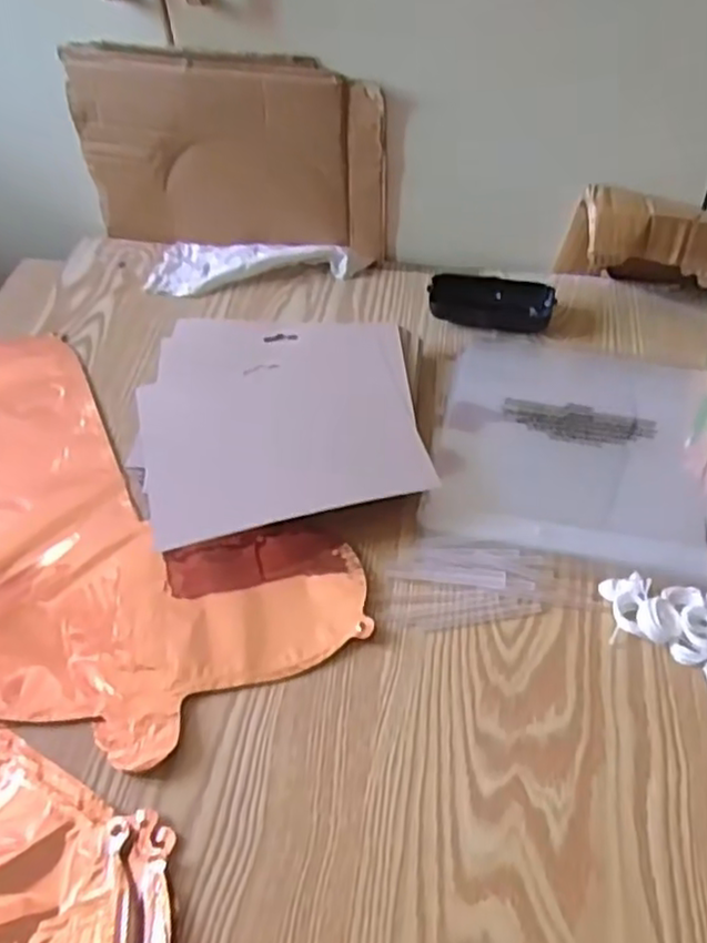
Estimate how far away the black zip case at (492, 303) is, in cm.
67.9
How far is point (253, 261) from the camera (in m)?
0.701
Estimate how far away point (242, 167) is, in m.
0.671
